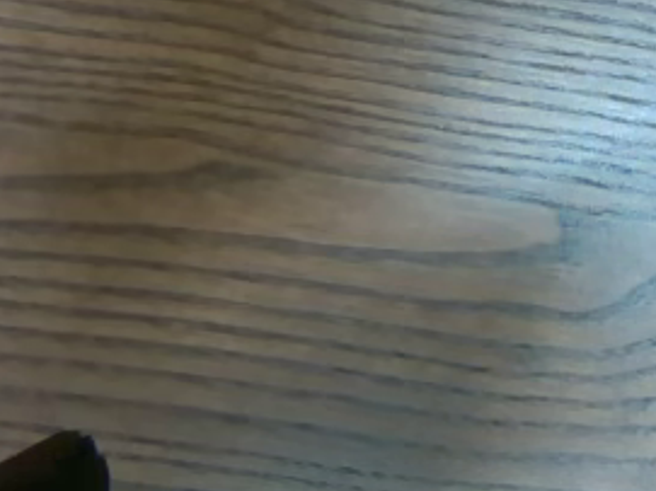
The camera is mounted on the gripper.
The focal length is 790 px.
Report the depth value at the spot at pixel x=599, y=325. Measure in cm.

It's roughly 18.8 cm from the lens.

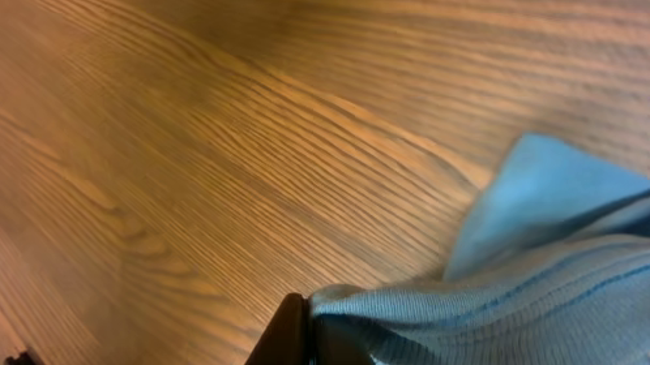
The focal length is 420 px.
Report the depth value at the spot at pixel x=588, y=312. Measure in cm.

It's roughly 18.2 cm from the lens.

